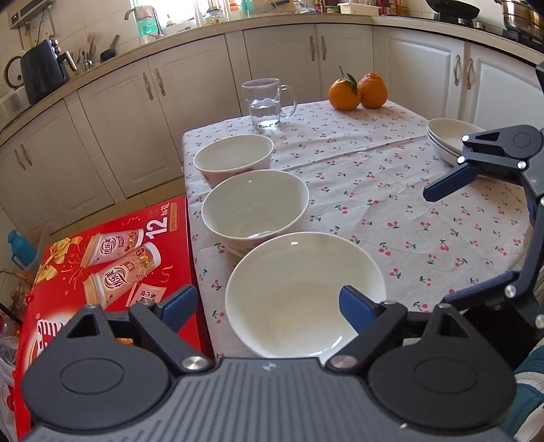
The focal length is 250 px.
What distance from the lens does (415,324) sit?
0.082 meters

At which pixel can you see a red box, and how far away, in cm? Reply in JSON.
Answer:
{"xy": [108, 272], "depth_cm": 31.1}

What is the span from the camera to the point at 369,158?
1.227ft

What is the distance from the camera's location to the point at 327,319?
7.98 inches

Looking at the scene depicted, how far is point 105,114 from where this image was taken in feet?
3.055

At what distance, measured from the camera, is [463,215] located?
0.260 meters

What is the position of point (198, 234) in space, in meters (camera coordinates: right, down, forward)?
(-0.087, 0.007, 0.302)

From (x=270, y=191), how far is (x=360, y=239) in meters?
0.115

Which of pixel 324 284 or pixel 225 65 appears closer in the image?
pixel 324 284

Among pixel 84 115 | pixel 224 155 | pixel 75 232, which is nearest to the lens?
pixel 224 155

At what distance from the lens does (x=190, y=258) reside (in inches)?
12.33

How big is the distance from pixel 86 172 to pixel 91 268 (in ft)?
3.552

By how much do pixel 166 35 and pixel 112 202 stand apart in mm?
1064

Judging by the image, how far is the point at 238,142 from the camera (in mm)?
367

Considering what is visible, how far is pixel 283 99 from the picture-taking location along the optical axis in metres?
1.198

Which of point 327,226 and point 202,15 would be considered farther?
point 202,15

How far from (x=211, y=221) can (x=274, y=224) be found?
0.077 meters

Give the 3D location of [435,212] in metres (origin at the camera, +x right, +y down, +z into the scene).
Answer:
(0.210, -0.021, 0.271)

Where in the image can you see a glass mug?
[267,103]
